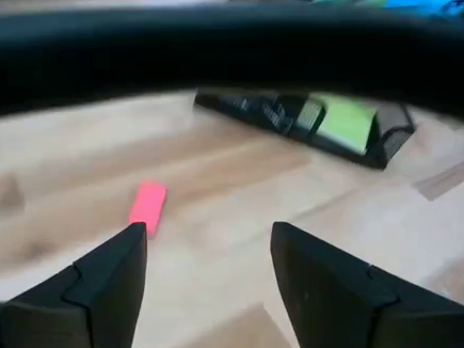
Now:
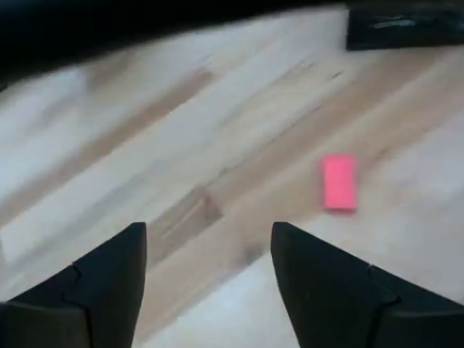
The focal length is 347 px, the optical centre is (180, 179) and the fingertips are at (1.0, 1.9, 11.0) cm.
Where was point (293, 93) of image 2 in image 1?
[137, 123]
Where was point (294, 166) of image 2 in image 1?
[110, 182]
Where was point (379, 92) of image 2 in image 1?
[205, 147]
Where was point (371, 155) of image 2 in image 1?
[180, 194]
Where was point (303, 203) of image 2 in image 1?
[106, 218]
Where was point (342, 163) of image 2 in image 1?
[157, 193]
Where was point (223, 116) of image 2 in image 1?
[62, 122]
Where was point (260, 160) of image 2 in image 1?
[83, 168]
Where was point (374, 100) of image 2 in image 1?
[200, 152]
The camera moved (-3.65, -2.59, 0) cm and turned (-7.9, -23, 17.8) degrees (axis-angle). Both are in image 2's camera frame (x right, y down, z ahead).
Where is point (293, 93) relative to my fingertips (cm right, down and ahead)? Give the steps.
Same point in image 1: (137, 123)
Lens distortion: small
Without the rotation = (137, 123) rotated by (7.9, 23, -17.8) degrees = (254, 65)
Disparity in x = 254 − 293 = -39 px
Pixels from centre = 254 − 180 = 74 px
Depth = (focal length × move right − pixels from centre × move ahead) / disparity = (347 × (-3.65) − 74 × 0) / (-39) = (-1266.55 − 0) / (-39) = -1266.55 / (-39) = 32.5 cm
Right of the camera = (x − centre x) × depth / focal length = (293 − 180) × 32.5 / 347 = 10.6 cm
Down from the camera = (y − centre y) × depth / focal length = (93 − 179) × 32.5 / 347 = -8.1 cm
Offset = (right, down, depth) − fingertips = (10.6, -8.1, 32.5) − (1.0, 1.9, 11.0) = (9.6, -10.0, 21.5) cm
Between the fingers? no
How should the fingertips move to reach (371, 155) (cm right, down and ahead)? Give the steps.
Same point in image 1: (180, 194)
Lens distortion: small
Without the rotation = (180, 194) rotated by (7.9, 23, -17.8) degrees = (323, 121)
Disparity in x = 323 − 371 = -48 px
Pixels from centre = 323 − 180 = 143 px
Depth = (focal length × move right − pixels from centre × move ahead) / disparity = (347 × (-3.65) − 143 × 0) / (-48) = (-1266.55 − 0) / (-48) = -1266.55 / (-48) = 26.4 cm
Right of the camera = (x − centre x) × depth / focal length = (371 − 180) × 26.4 / 347 = 14.5 cm
Down from the camera = (y − centre y) × depth / focal length = (155 − 179) × 26.4 / 347 = -1.8 cm
Offset = (right, down, depth) − fingertips = (14.5, -1.8, 26.4) − (1.0, 1.9, 11.0) = (13.5, -3.7, 15.4) cm
Between the fingers? no
